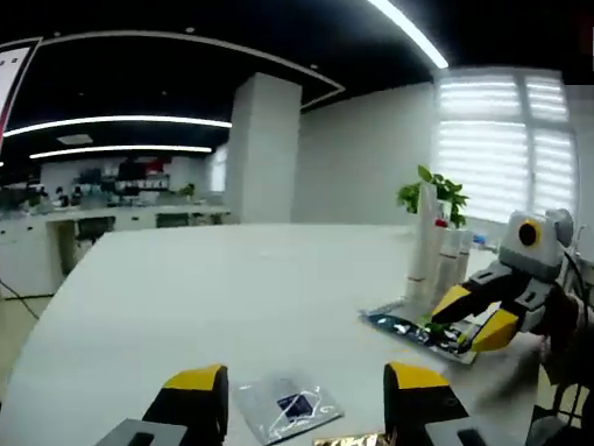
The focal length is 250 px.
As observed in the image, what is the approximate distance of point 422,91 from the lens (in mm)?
2415

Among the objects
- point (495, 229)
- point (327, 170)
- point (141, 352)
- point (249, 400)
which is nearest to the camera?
point (249, 400)

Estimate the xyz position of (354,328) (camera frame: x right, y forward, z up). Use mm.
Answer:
(67, 261, -121)

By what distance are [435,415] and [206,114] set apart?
4996mm

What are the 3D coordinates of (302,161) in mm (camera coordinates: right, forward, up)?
(87, 4172, 1066)

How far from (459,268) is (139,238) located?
0.891m

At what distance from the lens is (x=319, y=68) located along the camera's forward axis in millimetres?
2723

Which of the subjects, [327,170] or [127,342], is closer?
[127,342]

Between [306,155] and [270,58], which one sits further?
[306,155]

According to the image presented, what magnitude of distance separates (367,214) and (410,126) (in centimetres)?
127.1

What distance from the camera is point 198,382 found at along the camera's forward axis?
0.257ft

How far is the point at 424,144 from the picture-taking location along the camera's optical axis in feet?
8.044

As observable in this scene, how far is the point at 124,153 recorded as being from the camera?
434.0 cm

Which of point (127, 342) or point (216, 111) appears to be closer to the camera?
point (127, 342)

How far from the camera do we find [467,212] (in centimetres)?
207.9

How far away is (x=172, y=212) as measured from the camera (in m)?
2.378

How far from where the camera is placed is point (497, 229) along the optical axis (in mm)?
1805

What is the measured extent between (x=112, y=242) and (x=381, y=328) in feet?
2.583

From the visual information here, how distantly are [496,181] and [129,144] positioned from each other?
6.311 meters

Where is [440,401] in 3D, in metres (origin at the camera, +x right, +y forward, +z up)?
(0.054, 0.062, -0.064)

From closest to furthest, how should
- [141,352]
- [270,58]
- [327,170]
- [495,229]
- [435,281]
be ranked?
[141,352] < [435,281] < [495,229] < [270,58] < [327,170]

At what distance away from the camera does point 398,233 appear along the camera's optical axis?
4.203 feet

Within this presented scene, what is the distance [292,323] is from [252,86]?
3207 millimetres
